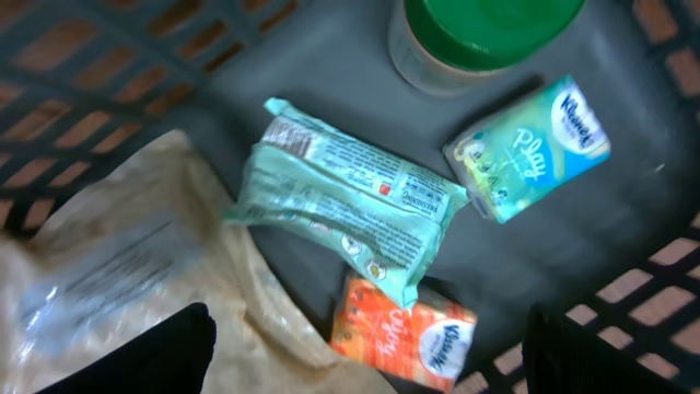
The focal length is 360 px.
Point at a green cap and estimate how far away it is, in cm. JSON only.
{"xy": [479, 34], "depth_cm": 13.1}
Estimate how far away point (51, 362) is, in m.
0.171
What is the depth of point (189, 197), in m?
0.194
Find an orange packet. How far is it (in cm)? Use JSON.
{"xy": [409, 343], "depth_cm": 20.2}
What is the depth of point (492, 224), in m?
0.223
